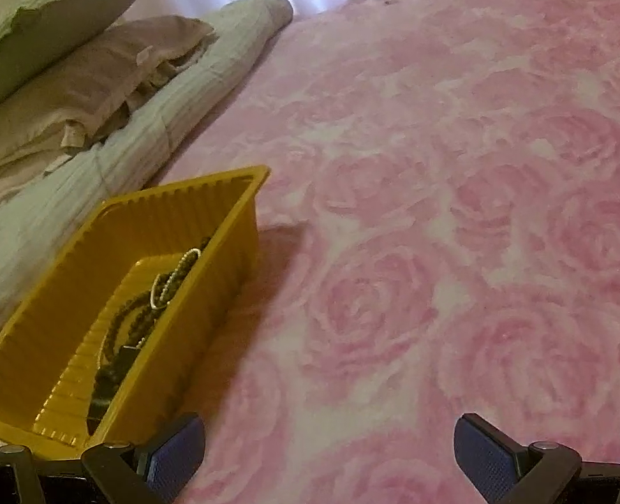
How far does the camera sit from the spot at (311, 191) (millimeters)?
That's 449 mm.
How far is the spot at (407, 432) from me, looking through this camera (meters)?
The depth is 0.219 m.
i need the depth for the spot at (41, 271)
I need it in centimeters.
45.9 cm from the camera.
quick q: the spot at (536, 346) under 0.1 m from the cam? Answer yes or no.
no
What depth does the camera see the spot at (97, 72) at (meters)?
Around 0.665 m.
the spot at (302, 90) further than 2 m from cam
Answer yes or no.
no
